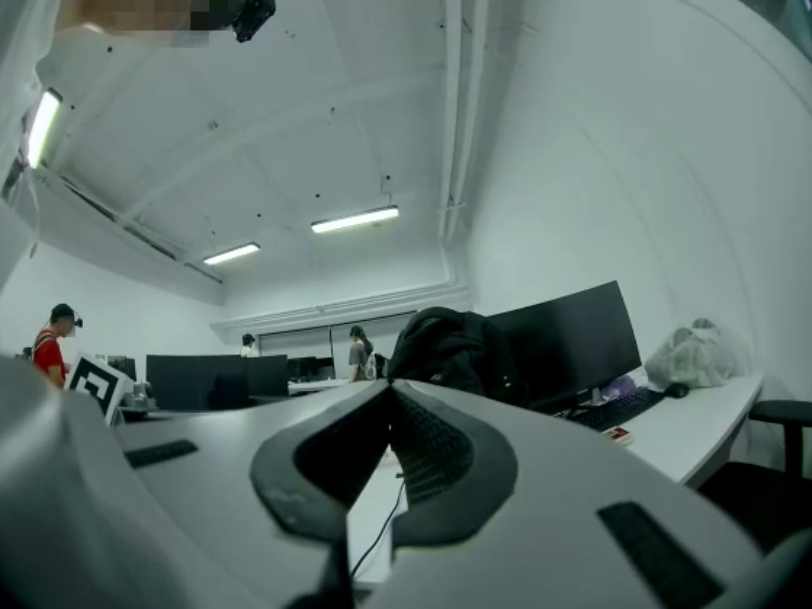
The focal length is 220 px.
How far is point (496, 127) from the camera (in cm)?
167.8
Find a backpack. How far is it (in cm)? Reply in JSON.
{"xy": [451, 349], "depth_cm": 50.0}
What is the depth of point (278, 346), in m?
4.049
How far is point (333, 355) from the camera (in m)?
3.857
